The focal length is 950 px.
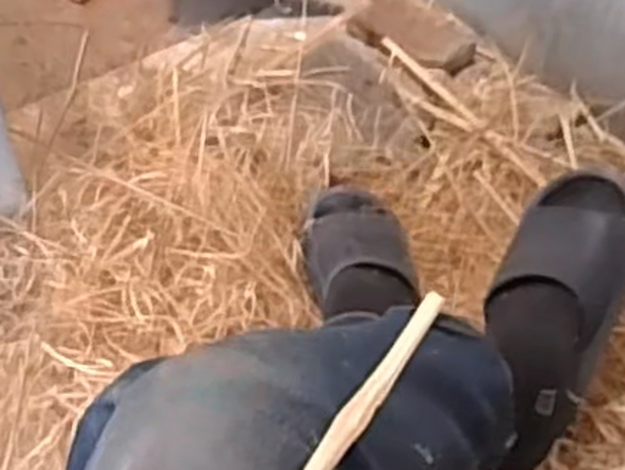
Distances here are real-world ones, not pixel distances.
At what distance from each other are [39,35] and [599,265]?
34.82 inches

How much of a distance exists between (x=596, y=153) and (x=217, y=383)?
3.098ft

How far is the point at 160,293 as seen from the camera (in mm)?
1007

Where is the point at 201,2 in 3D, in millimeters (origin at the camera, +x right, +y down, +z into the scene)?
(-166, -349, 1411)

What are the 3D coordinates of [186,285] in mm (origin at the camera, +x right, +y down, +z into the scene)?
(-136, 54, 1007)

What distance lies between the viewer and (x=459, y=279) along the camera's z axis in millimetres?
1088

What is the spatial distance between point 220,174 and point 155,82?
213 millimetres

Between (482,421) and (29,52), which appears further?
(29,52)

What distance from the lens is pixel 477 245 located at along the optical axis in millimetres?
1119

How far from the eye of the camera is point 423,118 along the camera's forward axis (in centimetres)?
120.9

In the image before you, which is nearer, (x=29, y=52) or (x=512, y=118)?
(x=512, y=118)

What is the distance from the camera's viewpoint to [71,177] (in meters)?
1.104

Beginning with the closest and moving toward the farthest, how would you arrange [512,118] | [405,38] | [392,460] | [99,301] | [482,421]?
[392,460]
[482,421]
[99,301]
[512,118]
[405,38]

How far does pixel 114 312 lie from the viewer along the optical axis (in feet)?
3.276

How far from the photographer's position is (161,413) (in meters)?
0.385

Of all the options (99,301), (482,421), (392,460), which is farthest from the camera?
(99,301)

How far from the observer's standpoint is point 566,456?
3.123ft

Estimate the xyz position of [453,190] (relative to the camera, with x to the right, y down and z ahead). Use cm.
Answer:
(17.1, -5.4, 116.9)

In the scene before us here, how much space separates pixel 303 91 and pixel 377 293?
1.007ft

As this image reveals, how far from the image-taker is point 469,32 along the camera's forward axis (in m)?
1.329

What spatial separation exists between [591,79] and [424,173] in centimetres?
25.8

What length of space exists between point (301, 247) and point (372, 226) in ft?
0.282

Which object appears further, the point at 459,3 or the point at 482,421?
the point at 459,3
